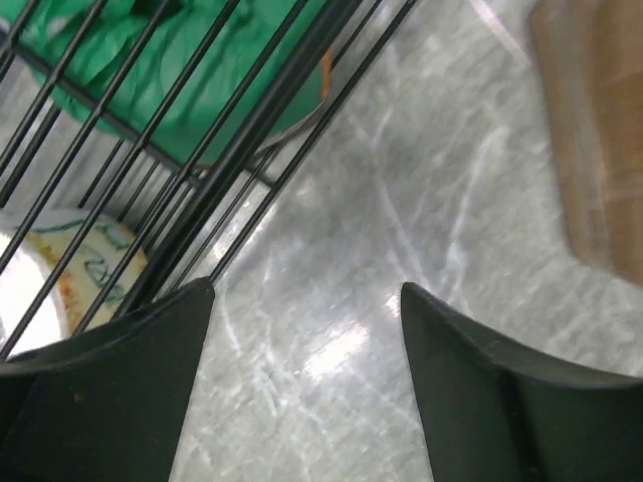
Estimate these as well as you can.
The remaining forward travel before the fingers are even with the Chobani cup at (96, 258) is 4.5 centimeters.
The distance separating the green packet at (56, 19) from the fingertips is 12.6 centimeters.
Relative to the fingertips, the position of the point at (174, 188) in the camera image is higher.
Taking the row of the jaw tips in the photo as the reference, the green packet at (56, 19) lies above it.
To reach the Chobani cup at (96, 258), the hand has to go left.
